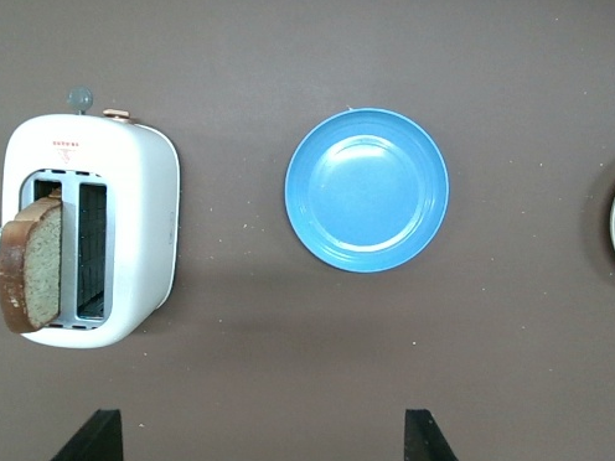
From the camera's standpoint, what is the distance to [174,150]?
1.887 feet

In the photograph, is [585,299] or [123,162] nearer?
[123,162]

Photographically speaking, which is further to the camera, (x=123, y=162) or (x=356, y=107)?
(x=356, y=107)

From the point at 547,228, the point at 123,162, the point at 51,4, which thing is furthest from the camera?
the point at 547,228

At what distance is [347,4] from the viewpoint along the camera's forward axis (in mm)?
579

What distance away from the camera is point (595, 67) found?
0.603 metres

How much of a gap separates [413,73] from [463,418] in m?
0.459

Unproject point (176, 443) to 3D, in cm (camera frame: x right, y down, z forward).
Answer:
(-17.7, 28.8, 63.7)

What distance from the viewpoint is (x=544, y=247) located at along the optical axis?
2.062ft

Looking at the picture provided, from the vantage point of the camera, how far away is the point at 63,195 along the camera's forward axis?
43.6 centimetres

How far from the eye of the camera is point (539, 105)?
0.605 meters

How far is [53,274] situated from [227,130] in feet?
0.863

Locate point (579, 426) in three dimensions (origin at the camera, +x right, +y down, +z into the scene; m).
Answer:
(0.376, 0.272, 0.662)

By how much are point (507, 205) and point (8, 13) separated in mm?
654

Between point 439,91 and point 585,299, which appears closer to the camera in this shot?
point 439,91

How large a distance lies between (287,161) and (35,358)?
0.417m

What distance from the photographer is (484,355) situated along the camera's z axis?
0.643m

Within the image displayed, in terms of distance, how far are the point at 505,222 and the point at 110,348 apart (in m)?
0.537

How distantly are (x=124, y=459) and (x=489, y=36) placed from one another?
72.3 cm

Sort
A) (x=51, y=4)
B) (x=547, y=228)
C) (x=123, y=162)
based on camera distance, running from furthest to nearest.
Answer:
(x=547, y=228) → (x=51, y=4) → (x=123, y=162)

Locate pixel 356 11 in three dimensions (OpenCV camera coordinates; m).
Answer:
(0.058, -0.263, 0.580)

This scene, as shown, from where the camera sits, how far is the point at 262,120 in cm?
59.0

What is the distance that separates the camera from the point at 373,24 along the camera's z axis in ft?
1.913
